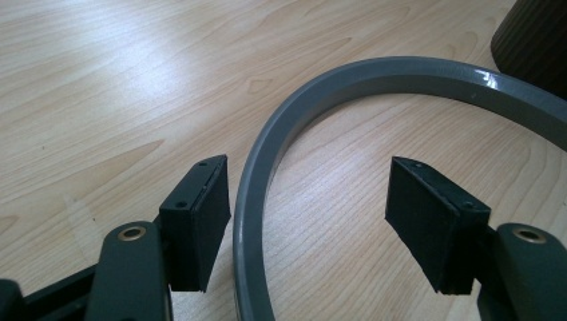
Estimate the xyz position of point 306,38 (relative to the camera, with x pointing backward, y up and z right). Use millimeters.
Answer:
(-237, 100, 19)

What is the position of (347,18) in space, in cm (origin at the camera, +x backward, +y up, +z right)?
(-26.3, 13.0, 5.8)

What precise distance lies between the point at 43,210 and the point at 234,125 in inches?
4.02

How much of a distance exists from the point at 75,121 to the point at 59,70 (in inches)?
1.91

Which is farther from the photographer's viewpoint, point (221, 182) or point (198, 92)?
point (198, 92)

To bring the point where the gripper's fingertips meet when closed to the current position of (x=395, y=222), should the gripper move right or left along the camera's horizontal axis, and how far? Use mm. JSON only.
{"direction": "right", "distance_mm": 28}

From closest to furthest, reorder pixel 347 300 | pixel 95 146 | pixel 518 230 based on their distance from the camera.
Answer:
1. pixel 518 230
2. pixel 347 300
3. pixel 95 146

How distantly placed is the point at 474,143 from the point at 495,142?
0.055 feet

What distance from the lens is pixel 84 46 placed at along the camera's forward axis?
7.90 inches

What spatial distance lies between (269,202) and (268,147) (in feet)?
0.093

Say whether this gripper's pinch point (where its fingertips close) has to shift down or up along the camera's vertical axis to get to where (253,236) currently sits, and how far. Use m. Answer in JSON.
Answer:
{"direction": "down", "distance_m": 0.022}

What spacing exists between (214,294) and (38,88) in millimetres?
165

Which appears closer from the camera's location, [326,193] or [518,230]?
[518,230]

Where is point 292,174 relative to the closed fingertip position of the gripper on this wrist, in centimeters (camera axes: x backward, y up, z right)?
(-4.7, 0.0, -0.5)

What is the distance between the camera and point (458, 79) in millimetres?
201

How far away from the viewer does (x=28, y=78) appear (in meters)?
0.178

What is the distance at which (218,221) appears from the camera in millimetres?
87

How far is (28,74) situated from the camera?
0.589ft

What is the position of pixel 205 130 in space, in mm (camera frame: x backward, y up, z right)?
(-170, 18, -46)

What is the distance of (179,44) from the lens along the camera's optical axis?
0.213 meters

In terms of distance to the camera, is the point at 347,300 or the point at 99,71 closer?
the point at 347,300

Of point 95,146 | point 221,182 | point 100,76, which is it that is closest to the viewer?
point 221,182

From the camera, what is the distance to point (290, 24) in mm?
246

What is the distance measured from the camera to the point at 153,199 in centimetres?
14.2

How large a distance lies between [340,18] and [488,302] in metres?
0.256

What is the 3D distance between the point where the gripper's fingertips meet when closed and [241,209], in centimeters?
3.0

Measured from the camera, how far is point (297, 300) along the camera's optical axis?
4.91 inches
